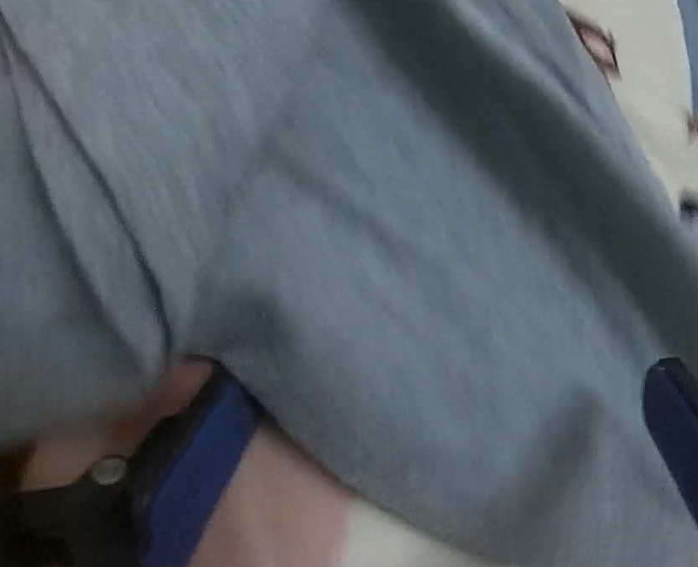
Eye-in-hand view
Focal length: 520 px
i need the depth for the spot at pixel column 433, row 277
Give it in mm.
approx. 128 millimetres

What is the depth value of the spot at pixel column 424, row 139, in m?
approx. 0.14 metres

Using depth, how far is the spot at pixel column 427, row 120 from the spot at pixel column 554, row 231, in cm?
approx. 5 centimetres

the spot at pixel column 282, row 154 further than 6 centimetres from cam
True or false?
true

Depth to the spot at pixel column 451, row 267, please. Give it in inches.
approx. 5 inches

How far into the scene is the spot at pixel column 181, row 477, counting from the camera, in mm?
approx. 79 millimetres

